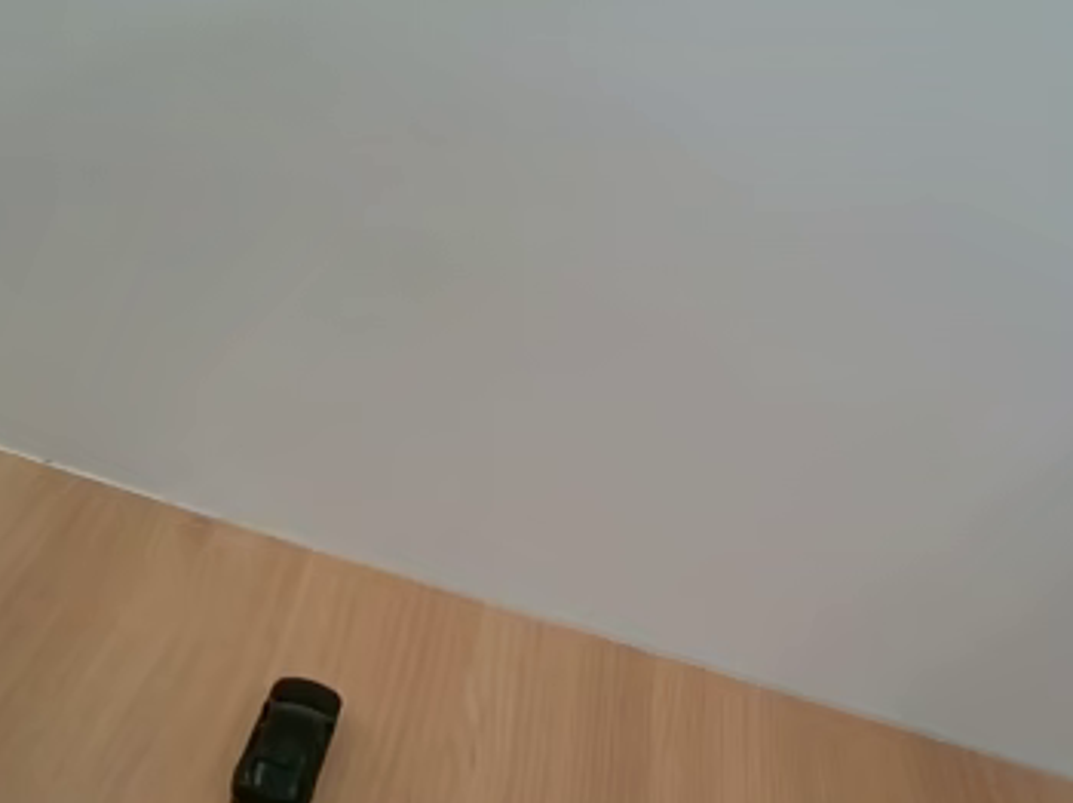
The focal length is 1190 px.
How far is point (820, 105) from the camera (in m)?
0.405
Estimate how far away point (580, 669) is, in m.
0.530
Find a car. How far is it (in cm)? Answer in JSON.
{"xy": [286, 749], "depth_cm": 41.7}
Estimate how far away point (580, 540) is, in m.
0.523
